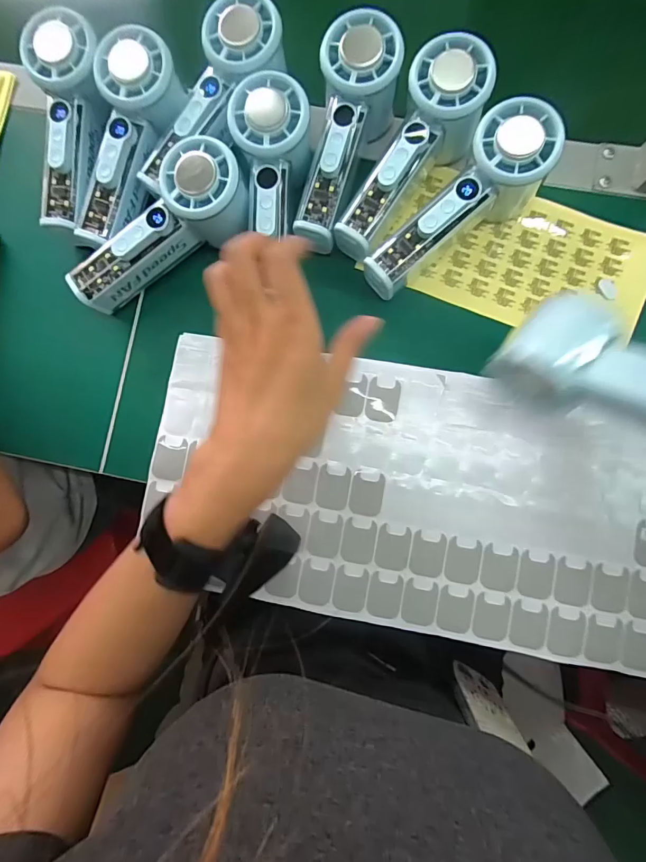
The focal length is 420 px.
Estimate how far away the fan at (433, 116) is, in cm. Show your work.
Edges: (471, 34), (361, 264)
Real size: about 18.9 cm
Size in pixels = sqrt((471 - 361)^2 + (264 - 34)^2) = 255 px
Distance = focal length * real size / size in pixels = 420 * 18.9 / 255 = 31.1 cm
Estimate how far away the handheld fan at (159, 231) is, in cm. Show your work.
Edges: (230, 149), (96, 310)
Real size: about 16.0 cm
Size in pixels = sqrt((230 - 96)^2 + (310 - 149)^2) = 209 px
Distance = focal length * real size / size in pixels = 420 * 16.0 / 209 = 32.2 cm
